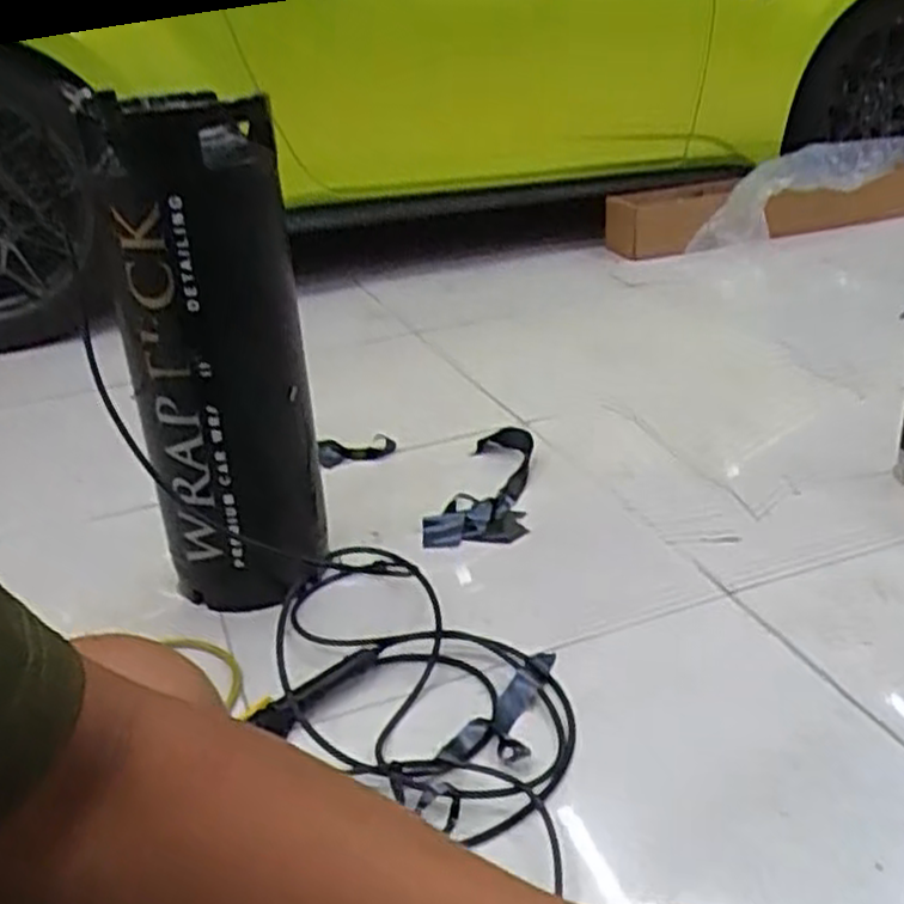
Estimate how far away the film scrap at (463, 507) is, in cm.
148.5
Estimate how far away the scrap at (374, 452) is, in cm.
163.1
